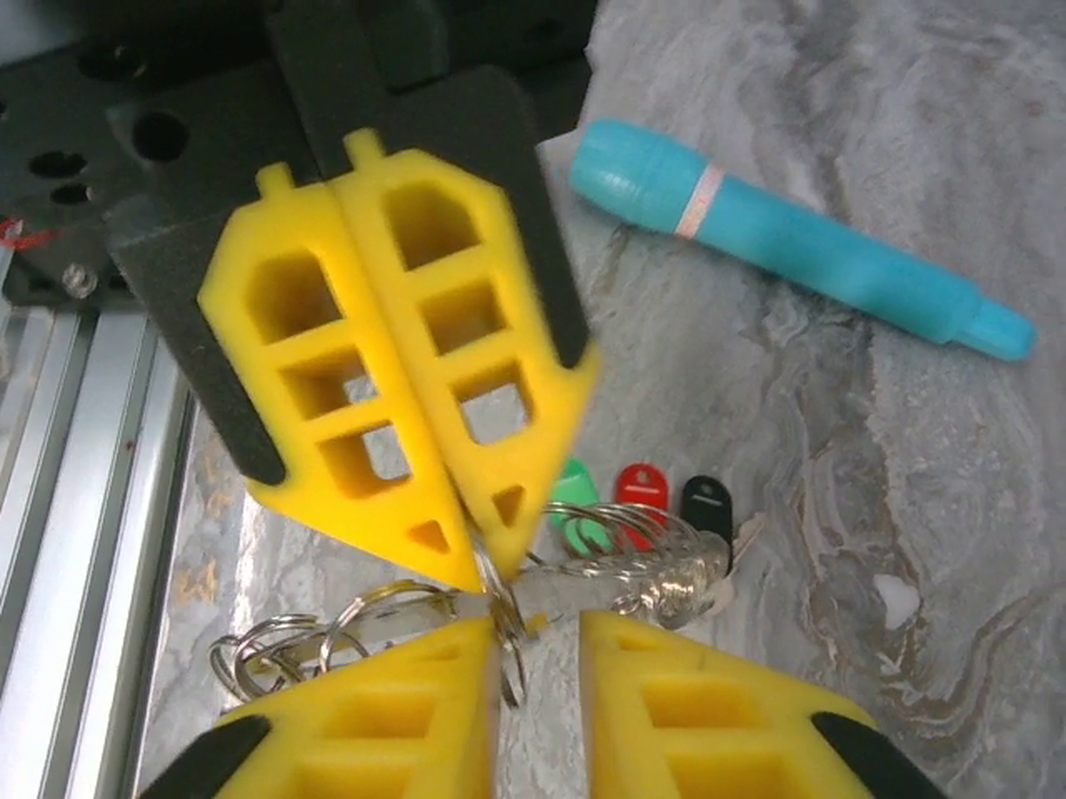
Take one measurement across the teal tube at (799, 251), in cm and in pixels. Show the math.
Physical size: about 23.3 cm
Endpoints: (579, 147), (1023, 357)
Size in pixels = sqrt((1023 - 579)^2 + (357 - 147)^2) = 491 px
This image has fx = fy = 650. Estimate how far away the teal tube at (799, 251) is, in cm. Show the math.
Depth = focal length * physical size / size in pixels = 650 * 23.3 / 491 = 30.8 cm
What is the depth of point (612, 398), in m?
0.297
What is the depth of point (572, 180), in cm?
32.8
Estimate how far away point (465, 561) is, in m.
0.092
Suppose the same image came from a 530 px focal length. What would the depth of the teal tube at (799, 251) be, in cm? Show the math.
Depth = focal length * physical size / size in pixels = 530 * 23.3 / 491 = 25.2 cm
